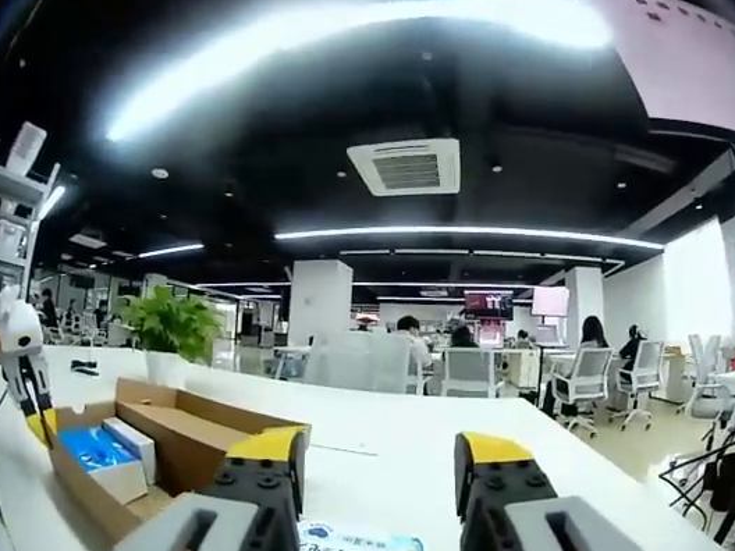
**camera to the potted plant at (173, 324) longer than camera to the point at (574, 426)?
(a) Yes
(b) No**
(b) No

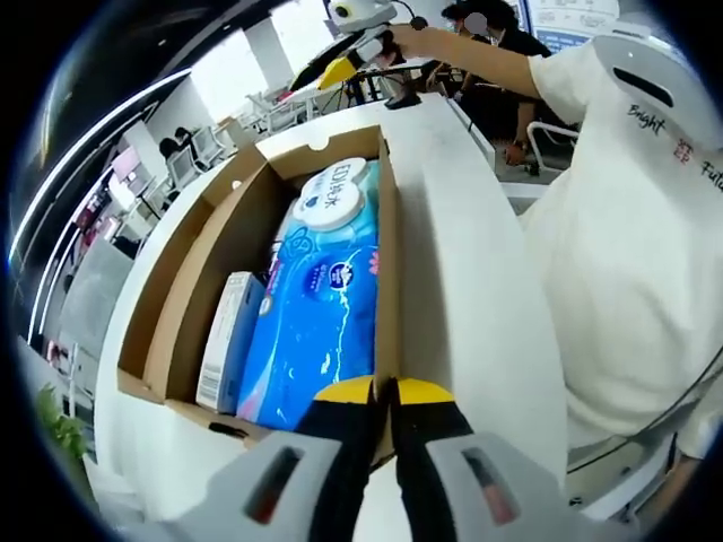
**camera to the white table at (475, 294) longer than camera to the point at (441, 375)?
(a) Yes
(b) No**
(a) Yes

